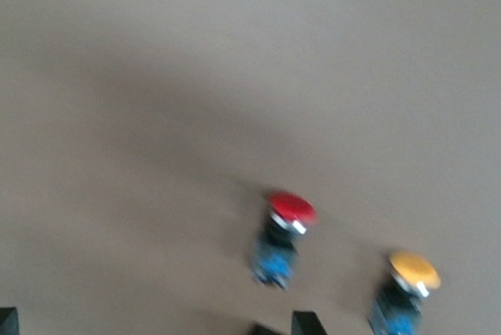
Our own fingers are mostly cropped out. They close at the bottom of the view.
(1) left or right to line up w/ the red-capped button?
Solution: right
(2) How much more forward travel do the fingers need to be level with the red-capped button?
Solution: 233 mm
